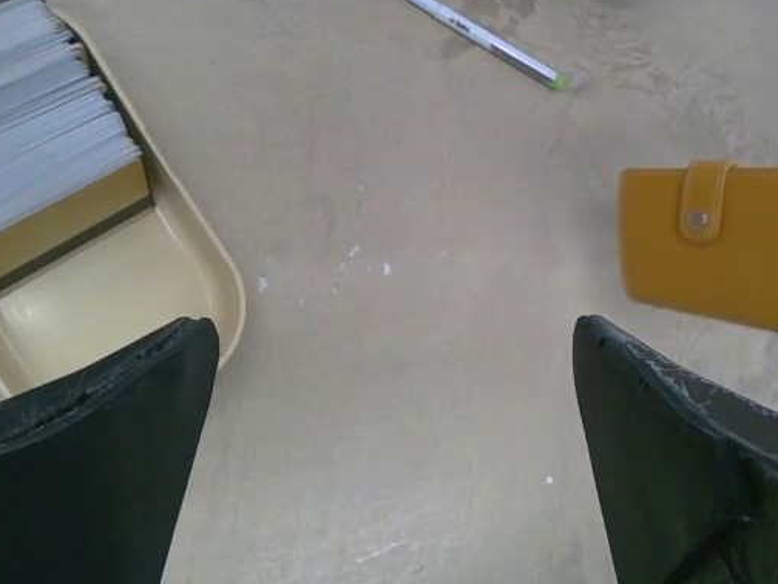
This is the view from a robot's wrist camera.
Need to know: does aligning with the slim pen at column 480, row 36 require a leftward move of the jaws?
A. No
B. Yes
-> A.
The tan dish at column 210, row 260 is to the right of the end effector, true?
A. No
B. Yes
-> A.
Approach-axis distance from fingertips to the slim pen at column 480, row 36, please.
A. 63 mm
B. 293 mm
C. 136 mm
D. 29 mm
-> B.
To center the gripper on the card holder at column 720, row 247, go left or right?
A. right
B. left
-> A.
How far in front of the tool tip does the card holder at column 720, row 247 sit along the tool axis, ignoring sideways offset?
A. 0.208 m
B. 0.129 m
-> B.
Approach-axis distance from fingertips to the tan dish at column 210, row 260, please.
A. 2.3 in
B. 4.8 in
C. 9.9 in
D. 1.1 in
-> B.
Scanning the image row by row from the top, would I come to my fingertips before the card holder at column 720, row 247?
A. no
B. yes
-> A.
